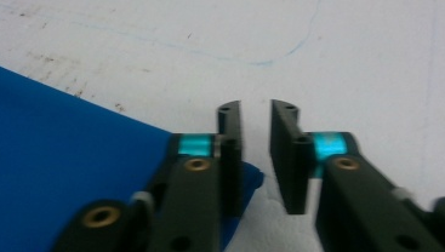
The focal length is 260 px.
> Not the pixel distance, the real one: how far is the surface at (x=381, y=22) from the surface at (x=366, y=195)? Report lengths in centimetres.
Around 15.1 centimetres
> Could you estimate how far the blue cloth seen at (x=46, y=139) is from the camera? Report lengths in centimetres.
Around 13.7 centimetres
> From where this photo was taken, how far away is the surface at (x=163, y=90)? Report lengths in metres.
Around 0.159 metres
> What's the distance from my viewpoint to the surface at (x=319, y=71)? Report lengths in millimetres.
Around 151 millimetres
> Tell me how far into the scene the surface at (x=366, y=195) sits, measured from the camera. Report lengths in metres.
Around 0.059 metres
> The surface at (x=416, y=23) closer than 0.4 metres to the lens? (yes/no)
Yes
